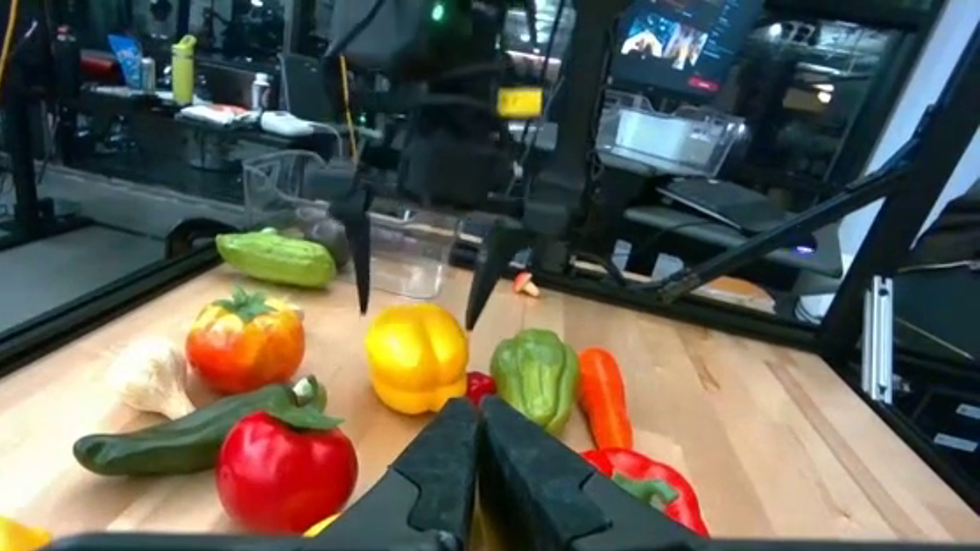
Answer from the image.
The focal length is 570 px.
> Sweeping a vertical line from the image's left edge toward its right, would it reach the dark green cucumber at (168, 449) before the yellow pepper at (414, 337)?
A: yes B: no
A
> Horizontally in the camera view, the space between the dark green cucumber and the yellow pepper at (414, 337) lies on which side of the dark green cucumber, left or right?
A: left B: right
B
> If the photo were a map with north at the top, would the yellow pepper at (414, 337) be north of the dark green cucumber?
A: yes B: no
A
